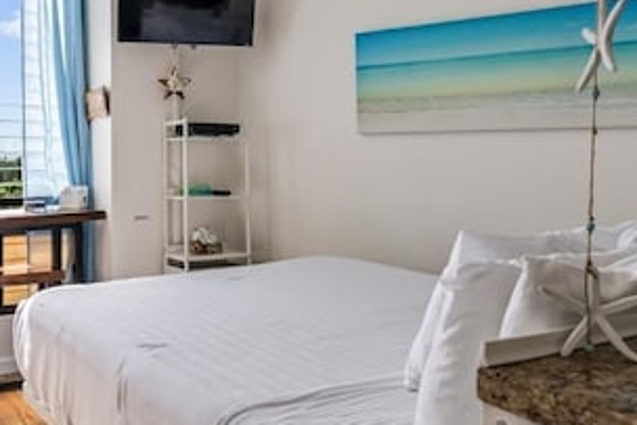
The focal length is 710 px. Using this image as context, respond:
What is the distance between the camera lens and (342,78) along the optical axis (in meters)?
4.13

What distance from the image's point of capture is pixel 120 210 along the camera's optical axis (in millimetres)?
4206

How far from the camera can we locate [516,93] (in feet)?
11.3

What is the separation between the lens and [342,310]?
266 cm

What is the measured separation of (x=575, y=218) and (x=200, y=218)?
227 centimetres

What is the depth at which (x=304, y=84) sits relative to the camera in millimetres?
4326

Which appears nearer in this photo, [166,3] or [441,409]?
[441,409]

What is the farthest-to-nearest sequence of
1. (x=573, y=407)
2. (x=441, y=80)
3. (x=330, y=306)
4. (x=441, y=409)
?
(x=441, y=80) > (x=330, y=306) > (x=441, y=409) > (x=573, y=407)

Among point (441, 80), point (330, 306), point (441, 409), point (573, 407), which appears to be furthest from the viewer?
point (441, 80)

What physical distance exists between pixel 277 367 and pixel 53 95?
3.00 metres

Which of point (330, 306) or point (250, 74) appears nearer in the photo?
point (330, 306)

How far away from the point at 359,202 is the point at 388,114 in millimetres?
530

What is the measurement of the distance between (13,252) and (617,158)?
3.31 meters

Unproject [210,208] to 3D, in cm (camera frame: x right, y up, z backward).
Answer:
(-71, 3, -460)

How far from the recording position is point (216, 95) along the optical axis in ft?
15.2

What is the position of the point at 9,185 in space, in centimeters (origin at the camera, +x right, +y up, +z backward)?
(-193, 17, -429)

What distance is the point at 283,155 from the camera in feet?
14.7

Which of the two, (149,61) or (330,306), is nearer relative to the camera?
(330,306)

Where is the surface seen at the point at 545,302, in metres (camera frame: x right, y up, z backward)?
(0.31, -0.12, -1.02)

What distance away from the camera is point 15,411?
3.59m

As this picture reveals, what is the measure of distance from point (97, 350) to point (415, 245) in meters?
2.05

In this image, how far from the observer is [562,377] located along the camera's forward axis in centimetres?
78

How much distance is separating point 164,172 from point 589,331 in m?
3.73
